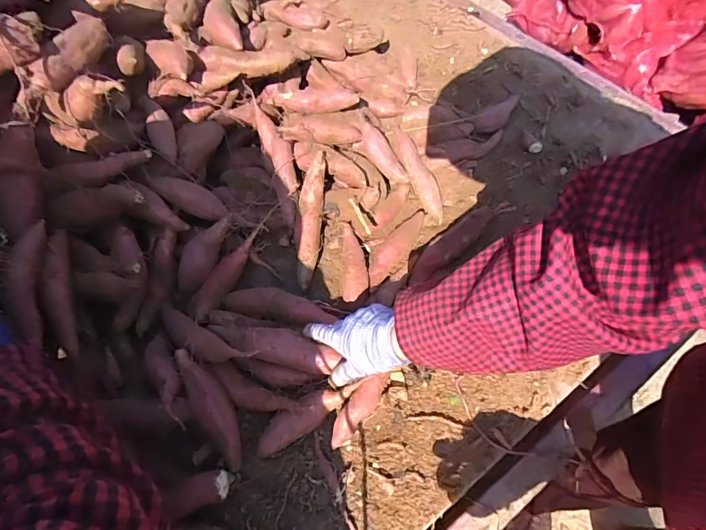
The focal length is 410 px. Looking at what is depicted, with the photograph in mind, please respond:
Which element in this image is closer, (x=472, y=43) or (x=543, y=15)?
(x=472, y=43)

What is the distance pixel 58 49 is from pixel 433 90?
645 mm

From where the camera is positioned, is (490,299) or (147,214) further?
(147,214)

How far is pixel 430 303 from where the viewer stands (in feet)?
1.33

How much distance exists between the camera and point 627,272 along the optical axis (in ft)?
0.86

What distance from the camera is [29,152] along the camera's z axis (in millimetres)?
533

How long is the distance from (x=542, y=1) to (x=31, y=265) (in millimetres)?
2461

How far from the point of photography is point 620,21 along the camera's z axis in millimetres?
1744

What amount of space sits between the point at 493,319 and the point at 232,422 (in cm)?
34.1

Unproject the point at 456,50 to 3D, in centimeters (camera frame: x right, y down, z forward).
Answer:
(23.7, -48.9, 94.1)

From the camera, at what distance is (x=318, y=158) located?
25.02 inches

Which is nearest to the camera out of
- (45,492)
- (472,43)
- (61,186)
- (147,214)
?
(45,492)

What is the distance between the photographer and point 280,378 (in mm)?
547

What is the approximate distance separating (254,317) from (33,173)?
342 millimetres

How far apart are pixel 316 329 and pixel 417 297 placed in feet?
0.52

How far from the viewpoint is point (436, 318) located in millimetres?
397

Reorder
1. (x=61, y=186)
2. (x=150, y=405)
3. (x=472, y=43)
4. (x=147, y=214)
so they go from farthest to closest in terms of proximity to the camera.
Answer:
1. (x=472, y=43)
2. (x=147, y=214)
3. (x=61, y=186)
4. (x=150, y=405)

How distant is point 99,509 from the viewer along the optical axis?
257 mm

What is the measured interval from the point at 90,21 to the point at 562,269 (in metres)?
0.66

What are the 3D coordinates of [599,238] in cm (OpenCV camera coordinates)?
(16.2, -1.7, 27.0)

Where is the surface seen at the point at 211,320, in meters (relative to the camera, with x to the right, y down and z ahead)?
(-0.204, 0.080, 0.593)

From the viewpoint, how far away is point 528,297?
0.32 m
